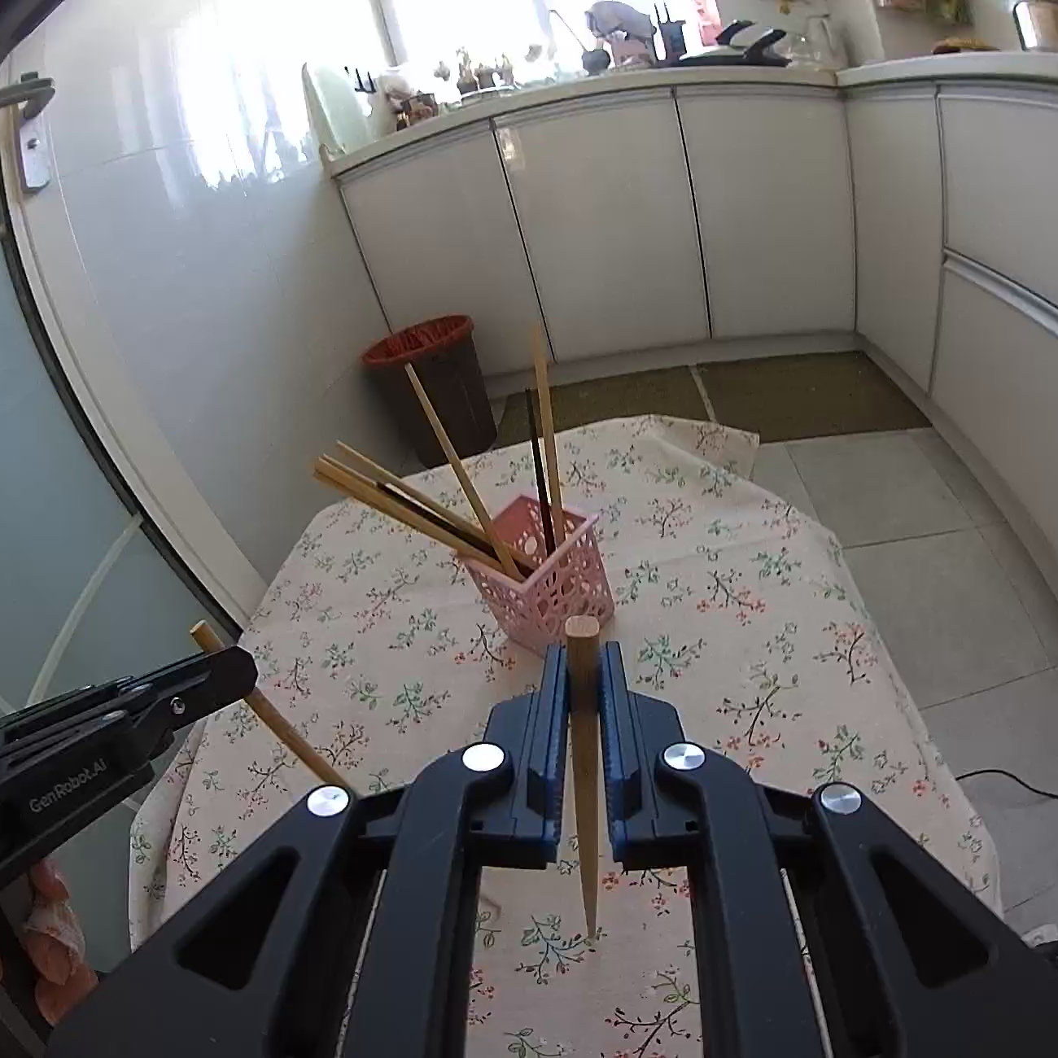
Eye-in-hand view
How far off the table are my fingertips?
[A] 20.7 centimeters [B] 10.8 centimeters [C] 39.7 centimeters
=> [A]
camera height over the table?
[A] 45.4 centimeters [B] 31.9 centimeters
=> [B]
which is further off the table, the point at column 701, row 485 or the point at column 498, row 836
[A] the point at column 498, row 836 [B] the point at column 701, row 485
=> [A]
